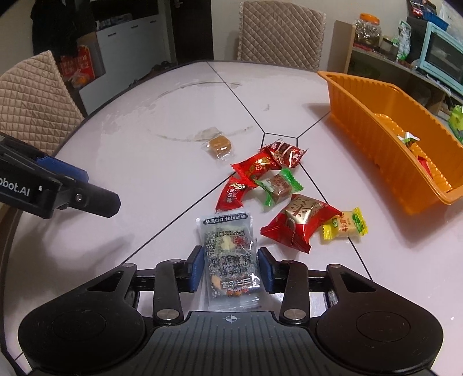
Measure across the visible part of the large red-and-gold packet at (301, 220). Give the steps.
Real size: about 4.8 cm
Opposite edges: (281, 244), (319, 200)
Apparent size = sqrt((319 - 281)^2 + (244 - 200)^2) = 58 px
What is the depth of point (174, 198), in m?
0.216
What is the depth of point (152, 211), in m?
0.207
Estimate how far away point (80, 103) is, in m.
1.503
